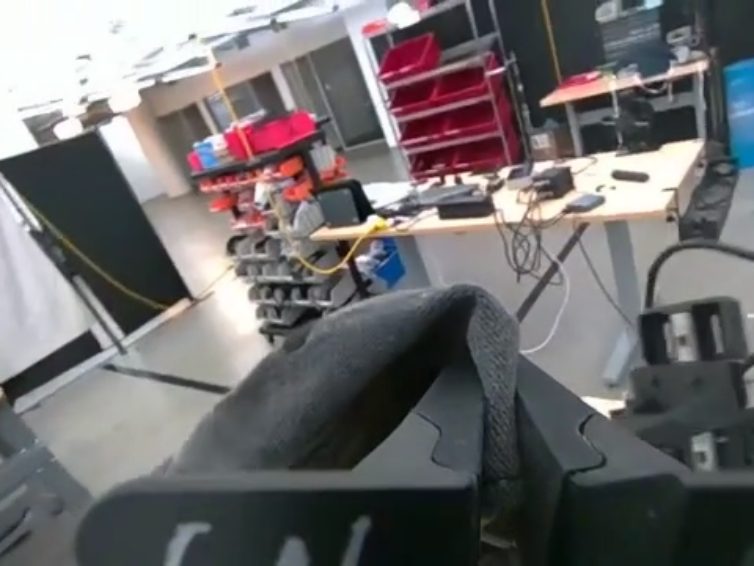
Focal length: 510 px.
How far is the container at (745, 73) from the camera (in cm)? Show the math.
Real span ~ 77.6 cm
Opposite edges: (744, 60), (749, 166)
Span in the image = sqrt((749 - 744)**2 + (166 - 60)**2) = 106 px
Depth = focal length * real span / span in the image = 510 * 77.6 / 106 = 373.4 cm
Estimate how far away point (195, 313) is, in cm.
470.1
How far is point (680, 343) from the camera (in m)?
0.28
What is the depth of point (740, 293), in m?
2.50
